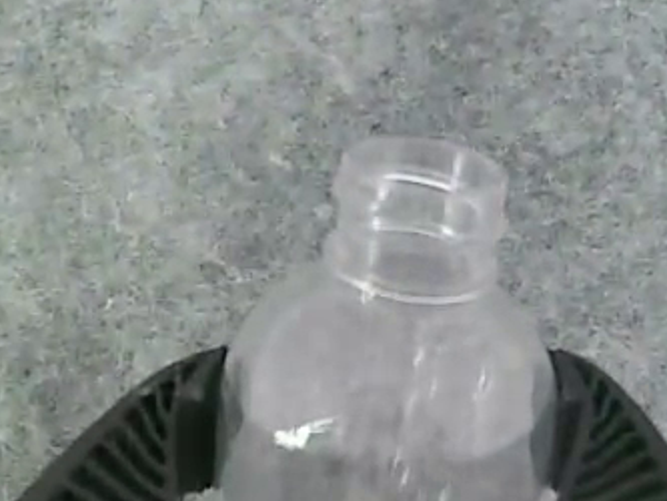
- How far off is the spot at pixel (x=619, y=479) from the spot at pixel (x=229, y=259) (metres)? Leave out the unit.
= 0.137
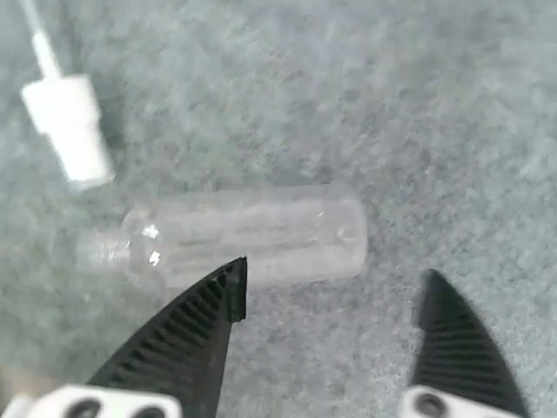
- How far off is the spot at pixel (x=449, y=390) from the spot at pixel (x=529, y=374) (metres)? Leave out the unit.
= 0.223
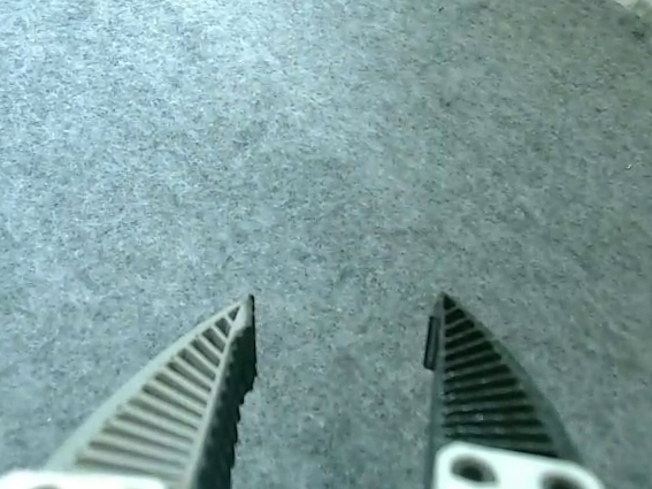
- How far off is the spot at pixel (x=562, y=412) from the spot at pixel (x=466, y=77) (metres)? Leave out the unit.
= 0.182
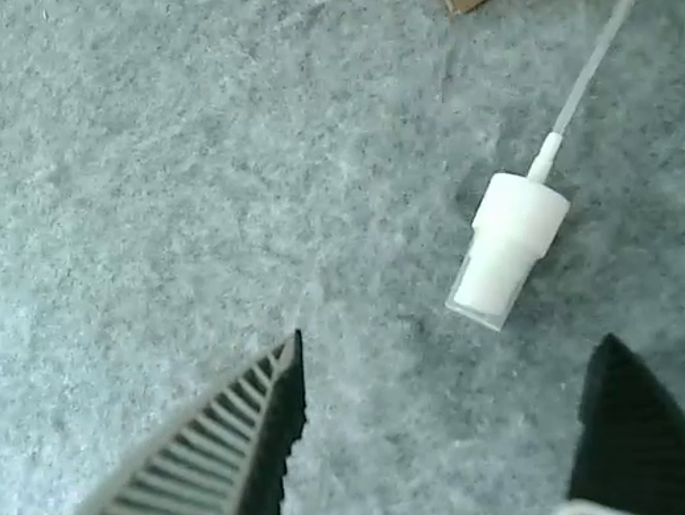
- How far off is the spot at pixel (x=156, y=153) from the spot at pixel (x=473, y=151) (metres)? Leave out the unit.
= 0.123
